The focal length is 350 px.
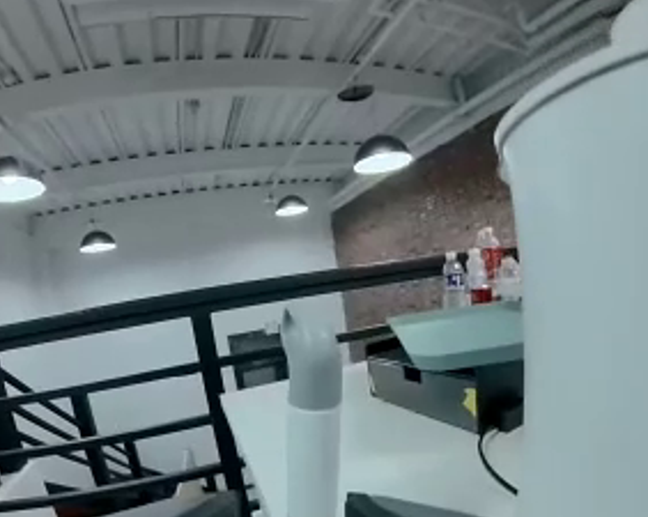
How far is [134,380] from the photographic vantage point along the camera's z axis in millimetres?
898

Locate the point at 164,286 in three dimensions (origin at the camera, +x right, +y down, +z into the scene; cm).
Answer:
(-264.9, 40.0, 539.5)

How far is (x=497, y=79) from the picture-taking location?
3.28 metres

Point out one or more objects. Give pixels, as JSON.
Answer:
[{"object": "broom", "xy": [304, 437]}]

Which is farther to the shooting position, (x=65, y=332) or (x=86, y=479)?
(x=86, y=479)

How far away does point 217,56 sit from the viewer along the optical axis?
9.080 feet

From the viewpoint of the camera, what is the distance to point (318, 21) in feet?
8.53

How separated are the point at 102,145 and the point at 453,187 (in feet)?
13.44

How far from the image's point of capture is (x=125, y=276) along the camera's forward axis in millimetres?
5179

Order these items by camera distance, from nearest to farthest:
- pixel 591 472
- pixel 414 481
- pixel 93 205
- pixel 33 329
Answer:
pixel 591 472 → pixel 414 481 → pixel 33 329 → pixel 93 205

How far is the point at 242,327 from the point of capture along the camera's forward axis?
5873 millimetres

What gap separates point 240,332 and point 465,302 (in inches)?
209.04

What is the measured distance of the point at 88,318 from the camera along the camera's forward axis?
860 millimetres

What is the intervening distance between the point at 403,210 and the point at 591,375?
493.9cm

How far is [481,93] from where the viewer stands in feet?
10.68

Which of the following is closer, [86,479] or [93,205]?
[86,479]

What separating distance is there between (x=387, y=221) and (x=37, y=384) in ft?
18.75

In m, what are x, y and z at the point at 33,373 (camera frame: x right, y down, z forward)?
(-4.179, 1.496, 3.800)
